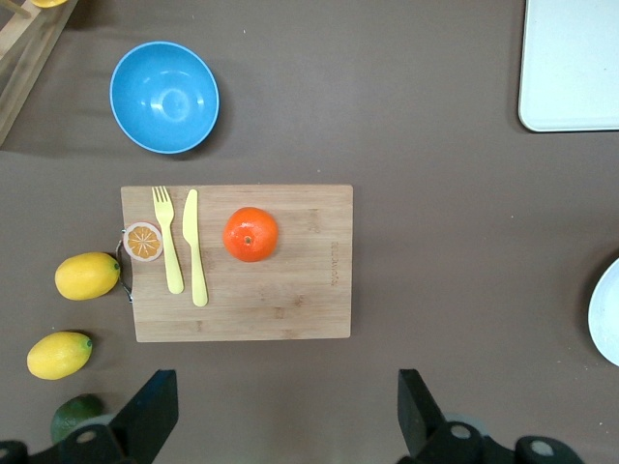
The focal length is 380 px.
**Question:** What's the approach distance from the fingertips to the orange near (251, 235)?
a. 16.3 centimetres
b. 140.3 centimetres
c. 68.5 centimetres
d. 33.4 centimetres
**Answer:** d

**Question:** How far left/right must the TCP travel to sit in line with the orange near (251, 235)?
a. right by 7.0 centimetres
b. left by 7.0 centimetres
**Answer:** b

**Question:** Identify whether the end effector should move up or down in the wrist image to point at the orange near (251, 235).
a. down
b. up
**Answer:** b

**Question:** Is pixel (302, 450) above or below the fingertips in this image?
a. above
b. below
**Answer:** b

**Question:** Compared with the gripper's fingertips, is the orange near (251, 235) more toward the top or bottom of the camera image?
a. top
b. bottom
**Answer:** a

